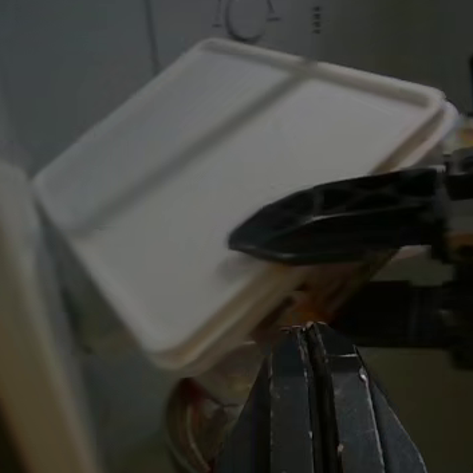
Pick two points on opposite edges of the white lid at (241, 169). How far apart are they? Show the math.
Real size ≈ 15.4 cm
Edges: (101, 289), (357, 71)
Apparent size = √((357 - 101)² + (289 - 71)²) = 336 px
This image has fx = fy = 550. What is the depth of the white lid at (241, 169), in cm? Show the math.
Depth = focal length · real size / apparent size = 550 · 15.4 / 336 = 25.2 cm
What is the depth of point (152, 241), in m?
0.237
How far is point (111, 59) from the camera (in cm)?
43.4
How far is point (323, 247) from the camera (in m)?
0.174
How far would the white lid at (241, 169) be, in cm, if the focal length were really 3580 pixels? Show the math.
Depth = focal length · real size / apparent size = 3580 · 15.4 / 336 = 164.1 cm
